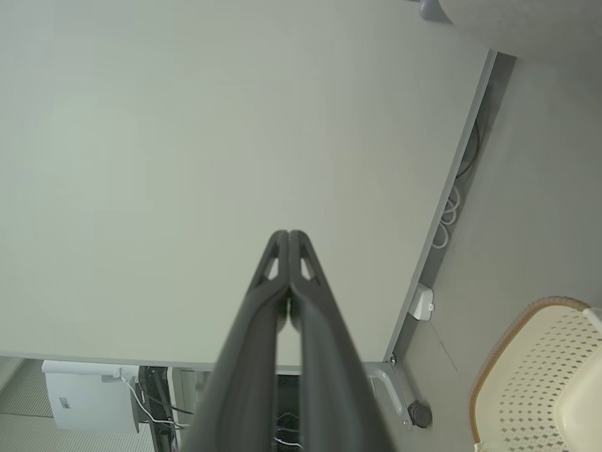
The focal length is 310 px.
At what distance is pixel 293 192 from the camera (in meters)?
0.684

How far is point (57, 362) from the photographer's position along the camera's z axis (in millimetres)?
982

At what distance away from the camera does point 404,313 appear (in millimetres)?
885

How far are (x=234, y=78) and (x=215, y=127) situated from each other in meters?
0.099

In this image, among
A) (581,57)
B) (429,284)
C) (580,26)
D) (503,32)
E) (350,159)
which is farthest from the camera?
(429,284)

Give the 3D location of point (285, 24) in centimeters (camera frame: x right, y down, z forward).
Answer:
(-2.9, -36.0, 53.7)

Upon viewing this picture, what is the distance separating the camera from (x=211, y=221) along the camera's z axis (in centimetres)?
69.7

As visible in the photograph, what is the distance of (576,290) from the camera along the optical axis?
48.0cm

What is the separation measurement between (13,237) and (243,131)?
0.594 metres

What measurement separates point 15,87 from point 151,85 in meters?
0.254

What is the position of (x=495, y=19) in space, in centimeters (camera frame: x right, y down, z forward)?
(17.7, -18.8, 27.3)

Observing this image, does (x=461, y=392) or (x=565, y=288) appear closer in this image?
(x=565, y=288)

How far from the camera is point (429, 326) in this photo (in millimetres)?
873

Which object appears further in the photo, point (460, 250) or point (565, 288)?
point (460, 250)

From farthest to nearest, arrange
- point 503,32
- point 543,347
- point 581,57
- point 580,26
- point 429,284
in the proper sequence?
point 429,284, point 543,347, point 503,32, point 581,57, point 580,26

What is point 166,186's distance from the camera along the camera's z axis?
0.649m

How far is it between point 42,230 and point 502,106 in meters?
1.061

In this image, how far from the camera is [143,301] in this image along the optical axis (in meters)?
0.780

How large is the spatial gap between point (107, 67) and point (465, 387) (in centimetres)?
100.1

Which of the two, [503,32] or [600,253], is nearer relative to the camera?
[503,32]

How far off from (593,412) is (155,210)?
841mm

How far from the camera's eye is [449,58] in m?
0.593

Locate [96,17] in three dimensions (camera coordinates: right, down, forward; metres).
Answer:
(-0.354, -0.361, 0.497)
